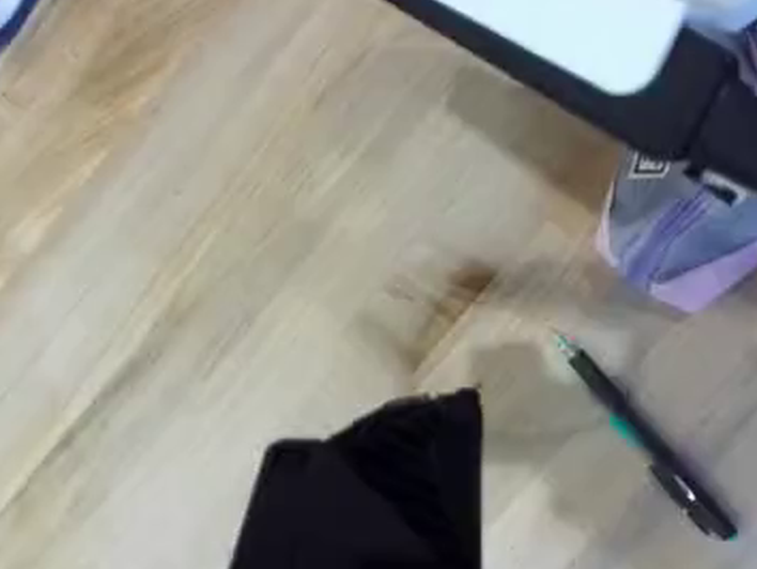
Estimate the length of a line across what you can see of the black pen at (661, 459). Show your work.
True span ≈ 14.1 cm
Opposite edges: (558, 333), (726, 538)
Span in the image = √((726 - 558)² + (538 - 333)²) = 265 px
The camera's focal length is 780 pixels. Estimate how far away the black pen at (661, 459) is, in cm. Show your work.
Depth = focal length · true span / span in the image = 780 · 14.1 / 265 = 41.5 cm
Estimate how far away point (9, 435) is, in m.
0.48
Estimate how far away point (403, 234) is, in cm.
44.6
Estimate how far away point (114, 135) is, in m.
0.47
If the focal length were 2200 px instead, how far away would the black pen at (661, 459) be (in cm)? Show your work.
Depth = focal length · true span / span in the image = 2200 · 14.1 / 265 = 117.1 cm
